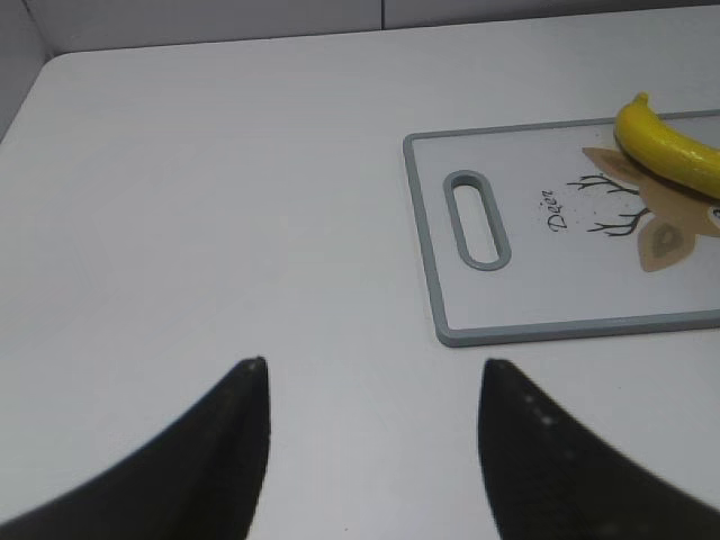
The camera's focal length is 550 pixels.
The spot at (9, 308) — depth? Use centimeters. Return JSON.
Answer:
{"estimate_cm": 42.1}
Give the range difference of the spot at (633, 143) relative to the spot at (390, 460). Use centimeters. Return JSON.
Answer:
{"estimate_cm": 13.9}
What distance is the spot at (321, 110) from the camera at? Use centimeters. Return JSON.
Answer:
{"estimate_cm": 56.6}
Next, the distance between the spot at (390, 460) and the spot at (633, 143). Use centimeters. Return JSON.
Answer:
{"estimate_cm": 33.6}
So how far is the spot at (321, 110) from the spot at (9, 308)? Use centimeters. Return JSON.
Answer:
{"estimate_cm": 32.6}
